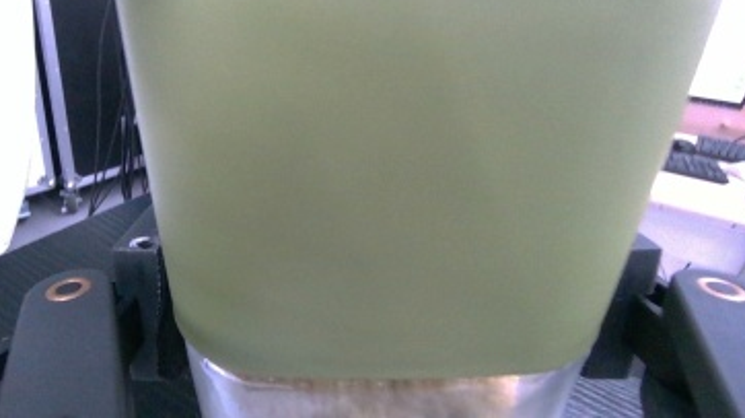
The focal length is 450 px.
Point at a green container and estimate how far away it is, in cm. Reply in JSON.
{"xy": [410, 116], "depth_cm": 4.9}
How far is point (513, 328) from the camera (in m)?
0.063
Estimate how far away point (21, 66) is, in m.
1.421
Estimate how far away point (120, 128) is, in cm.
186.6
